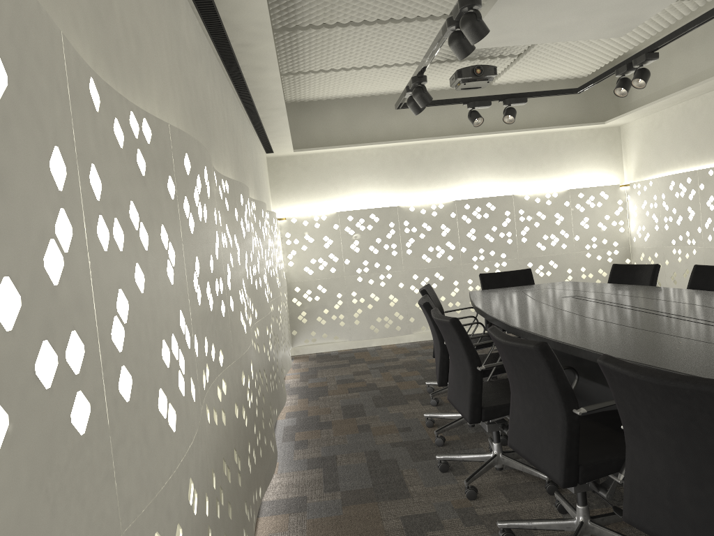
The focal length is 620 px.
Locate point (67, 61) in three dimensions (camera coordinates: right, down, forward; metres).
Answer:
(-0.37, -0.27, 0.79)

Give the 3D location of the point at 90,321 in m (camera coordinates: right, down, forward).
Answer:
(-0.33, 0.07, 0.78)

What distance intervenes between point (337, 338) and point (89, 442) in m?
5.63

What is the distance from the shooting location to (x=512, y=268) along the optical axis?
633 centimetres

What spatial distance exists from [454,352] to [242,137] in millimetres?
1995

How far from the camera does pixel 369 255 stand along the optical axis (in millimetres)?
6212

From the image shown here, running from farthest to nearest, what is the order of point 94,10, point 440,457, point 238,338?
point 440,457 > point 238,338 > point 94,10

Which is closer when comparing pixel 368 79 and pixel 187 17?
pixel 187 17

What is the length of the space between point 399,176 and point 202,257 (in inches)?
192

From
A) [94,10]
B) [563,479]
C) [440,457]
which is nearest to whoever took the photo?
[94,10]

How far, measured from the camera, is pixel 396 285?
6243 mm

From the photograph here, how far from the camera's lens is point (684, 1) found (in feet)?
13.7

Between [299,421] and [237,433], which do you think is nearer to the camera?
[237,433]

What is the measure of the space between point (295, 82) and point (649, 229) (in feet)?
11.9

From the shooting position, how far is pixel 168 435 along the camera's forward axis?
3.36 feet

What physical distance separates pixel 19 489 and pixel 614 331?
2259mm

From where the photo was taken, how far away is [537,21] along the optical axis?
3.24m

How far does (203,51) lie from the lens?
2.47 meters

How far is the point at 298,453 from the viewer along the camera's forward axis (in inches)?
131

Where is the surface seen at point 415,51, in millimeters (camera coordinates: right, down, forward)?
(443, -1646, 4701)

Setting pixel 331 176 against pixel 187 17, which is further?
pixel 331 176

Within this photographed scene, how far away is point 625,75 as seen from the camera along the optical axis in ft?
13.5

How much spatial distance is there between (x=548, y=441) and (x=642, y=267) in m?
2.69
